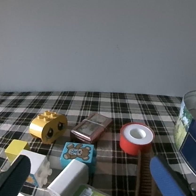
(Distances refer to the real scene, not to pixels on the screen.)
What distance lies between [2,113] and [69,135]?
0.20m

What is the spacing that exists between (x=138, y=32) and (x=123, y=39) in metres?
0.04

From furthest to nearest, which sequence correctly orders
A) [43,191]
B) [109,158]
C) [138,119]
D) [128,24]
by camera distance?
1. [128,24]
2. [138,119]
3. [109,158]
4. [43,191]

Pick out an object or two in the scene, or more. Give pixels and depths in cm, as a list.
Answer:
- red tape roll (136, 138): 22.2 cm
- brown case (91, 130): 23.3 cm
- yellow face brick (48, 127): 21.0 cm
- yellow cube (16, 150): 17.2 cm
- teal bear block (78, 155): 16.5 cm
- white brick (37, 166): 14.3 cm

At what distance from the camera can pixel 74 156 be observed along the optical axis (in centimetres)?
16.2

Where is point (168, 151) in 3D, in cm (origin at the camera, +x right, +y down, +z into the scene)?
(12.1, 8.6, 21.0)

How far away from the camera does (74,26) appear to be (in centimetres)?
34.3

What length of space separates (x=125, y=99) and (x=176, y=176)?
313 millimetres

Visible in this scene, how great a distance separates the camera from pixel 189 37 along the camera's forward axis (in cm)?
33.0

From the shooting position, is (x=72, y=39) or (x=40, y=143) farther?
(x=72, y=39)

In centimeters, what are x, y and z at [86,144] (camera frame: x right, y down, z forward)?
(-1.5, 6.1, 18.2)

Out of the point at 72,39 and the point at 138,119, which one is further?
the point at 72,39

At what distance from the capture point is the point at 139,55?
1.210ft

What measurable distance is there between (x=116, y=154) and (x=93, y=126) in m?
0.06

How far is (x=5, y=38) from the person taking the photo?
0.35 metres

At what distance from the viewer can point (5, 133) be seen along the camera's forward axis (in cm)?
23.6

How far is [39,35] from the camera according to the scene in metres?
0.35

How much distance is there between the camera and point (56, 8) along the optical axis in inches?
12.61
